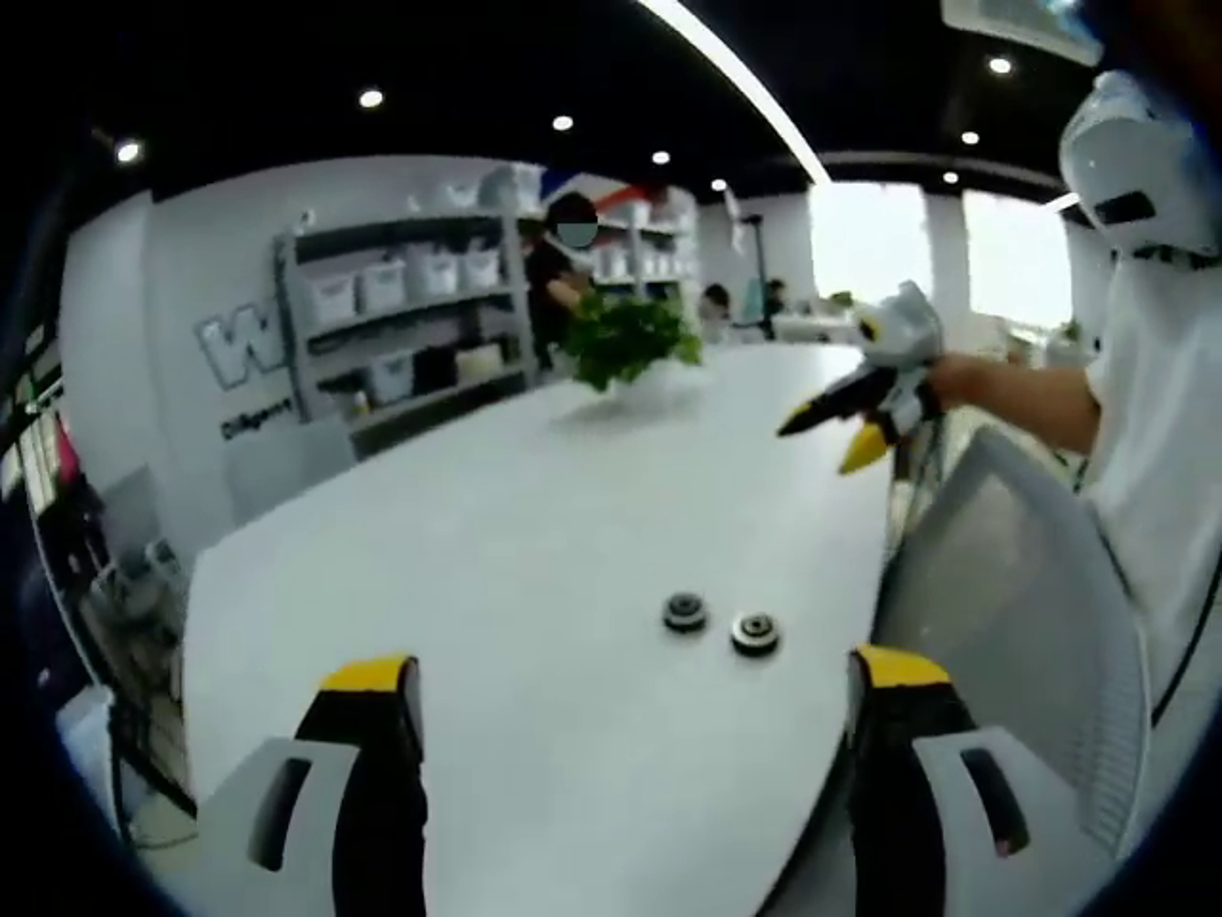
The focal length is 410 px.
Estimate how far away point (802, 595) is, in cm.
36.3
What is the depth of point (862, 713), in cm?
6.9
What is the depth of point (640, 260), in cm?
341.4
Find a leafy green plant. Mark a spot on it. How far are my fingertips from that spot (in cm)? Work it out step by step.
Where the fingertips would meet: pixel (635, 659), depth ≈ 11.6 cm
Leafy green plant: pixel (617, 335), depth ≈ 88.2 cm
Forward = object depth - fingertip depth = 88.2 - 11.6 = 76.6 cm
Right of the fingertips ≈ -1.8 cm
Down from the fingertips ≈ -36.0 cm
Distance = √(forward² + right² + down²) = √(76.6² + (-1.8)² + (-36.0)²) = 84.7 cm
